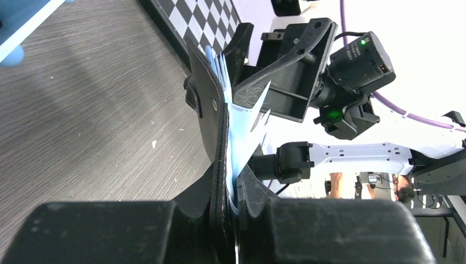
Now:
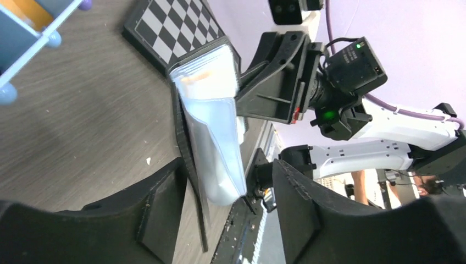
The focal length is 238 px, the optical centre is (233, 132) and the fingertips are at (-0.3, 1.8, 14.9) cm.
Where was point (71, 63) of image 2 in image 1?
[81, 24]
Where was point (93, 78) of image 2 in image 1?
[103, 44]
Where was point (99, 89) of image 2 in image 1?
[109, 59]
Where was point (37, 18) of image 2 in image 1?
out of view
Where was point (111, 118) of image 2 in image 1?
[119, 93]
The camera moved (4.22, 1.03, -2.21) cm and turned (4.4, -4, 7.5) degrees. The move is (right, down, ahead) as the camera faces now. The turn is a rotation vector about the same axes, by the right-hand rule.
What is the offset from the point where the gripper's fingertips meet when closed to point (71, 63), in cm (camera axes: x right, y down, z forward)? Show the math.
Same point in image 1: (81, 24)
Lens distortion: small
With the camera's turn undone = (81, 24) rotated by (-4.4, 4, -7.5) degrees = (97, 67)
Disparity in x = 97 - 71 = 26 px
Pixels from centre = 97 - 233 = -136 px
Depth = (focal length × move right - pixels from centre × move ahead) / disparity = (238 × 4.22 - (-136) × (-2.21)) / 26 = (1004.36 - 300.56) / 26 = 703.8 / 26 = 27.1 cm
Right of the camera ≈ -18.6 cm
Down from the camera ≈ -8.0 cm
From the fingertips = (right, down, depth) - fingertips = (-18.6, -8.0, 27.1) - (-0.3, 1.8, 14.9) = (-18.3, -9.8, 12.2) cm
Is that point where the fingertips would close? no
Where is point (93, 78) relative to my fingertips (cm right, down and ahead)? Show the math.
Same point in image 1: (103, 44)
Lens distortion: small
With the camera's turn undone = (103, 44) rotated by (-4.4, 4, -7.5) degrees = (118, 82)
Disparity in x = 118 - 93 = 25 px
Pixels from centre = 118 - 233 = -115 px
Depth = (focal length × move right - pixels from centre × move ahead) / disparity = (238 × 4.22 - (-115) × (-2.21)) / 25 = (1004.36 - 254.15) / 25 = 750.21 / 25 = 30.0 cm
Right of the camera ≈ -17.8 cm
Down from the camera ≈ -6.9 cm
From the fingertips = (right, down, depth) - fingertips = (-17.8, -6.9, 30.0) - (-0.3, 1.8, 14.9) = (-17.5, -8.7, 15.1) cm
Is that point where the fingertips would close? no
